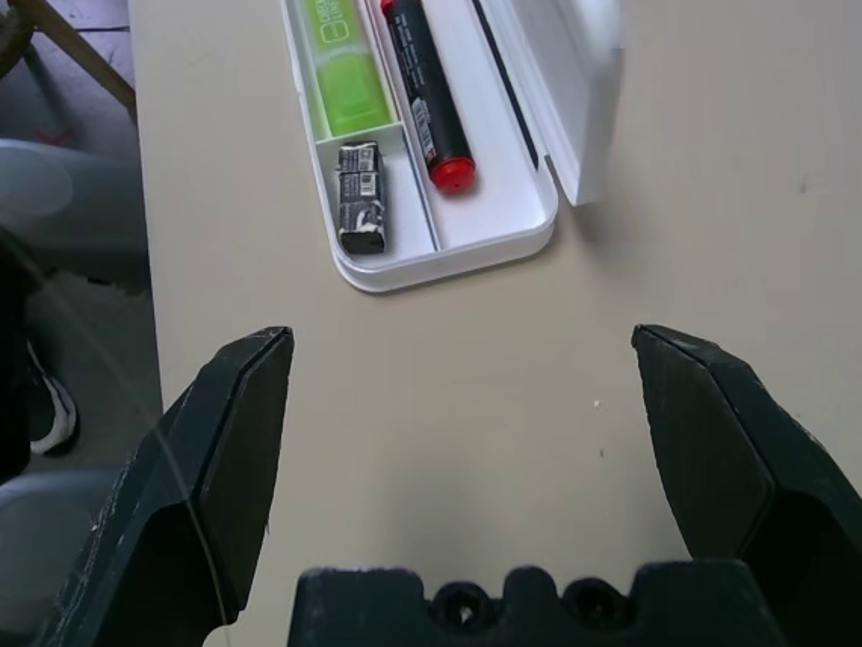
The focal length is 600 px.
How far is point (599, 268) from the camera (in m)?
0.224
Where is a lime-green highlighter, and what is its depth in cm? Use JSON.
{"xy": [354, 102], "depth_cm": 24.3}
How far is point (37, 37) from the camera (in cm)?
130.3
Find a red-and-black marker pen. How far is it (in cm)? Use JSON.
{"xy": [451, 167], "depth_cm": 22.7}
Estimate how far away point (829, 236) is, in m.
0.222
